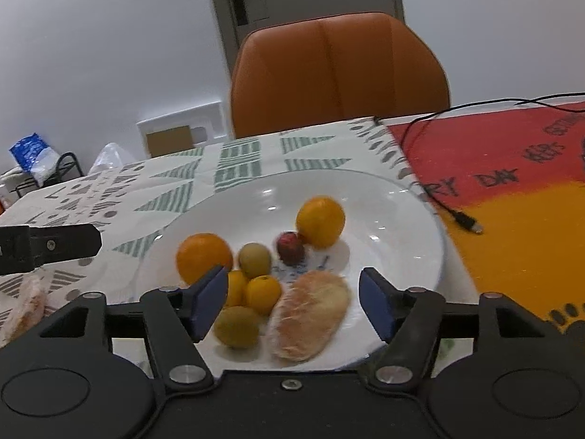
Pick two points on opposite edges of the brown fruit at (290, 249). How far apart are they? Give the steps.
Actual span ~ 2.6 cm
Endpoints: (284, 232), (296, 265)
Apparent span = sqrt((296 - 284)**2 + (265 - 232)**2) = 35 px
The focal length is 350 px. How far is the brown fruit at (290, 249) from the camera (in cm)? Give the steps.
Depth = focal length * actual span / apparent span = 350 * 2.6 / 35 = 26.0 cm
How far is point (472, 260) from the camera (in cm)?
23.5
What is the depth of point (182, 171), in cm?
45.9
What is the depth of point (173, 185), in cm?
42.8
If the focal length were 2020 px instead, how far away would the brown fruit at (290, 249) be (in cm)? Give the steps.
Depth = focal length * actual span / apparent span = 2020 * 2.6 / 35 = 150.1 cm
